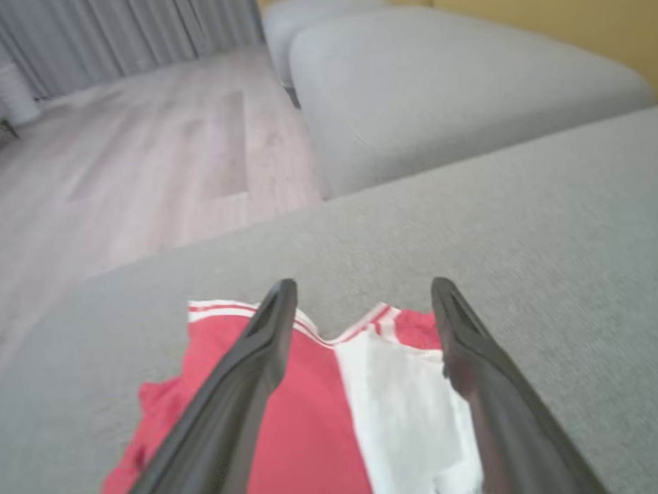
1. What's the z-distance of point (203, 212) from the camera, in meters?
I'd say 1.130 m.
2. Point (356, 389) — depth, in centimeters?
Depth: 15.8 cm.
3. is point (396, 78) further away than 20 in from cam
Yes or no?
yes
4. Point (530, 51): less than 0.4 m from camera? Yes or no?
no
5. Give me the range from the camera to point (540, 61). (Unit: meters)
The depth is 0.593 m.
